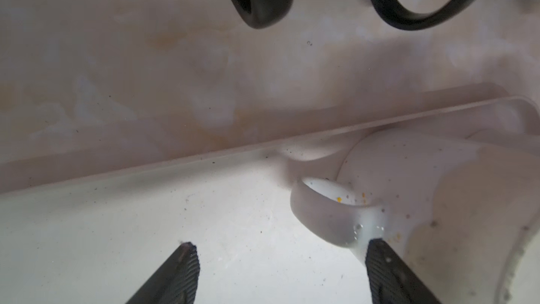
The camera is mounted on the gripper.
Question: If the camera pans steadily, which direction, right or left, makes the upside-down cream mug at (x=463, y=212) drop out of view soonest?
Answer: left

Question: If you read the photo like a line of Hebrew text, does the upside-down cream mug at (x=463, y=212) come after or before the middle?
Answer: before

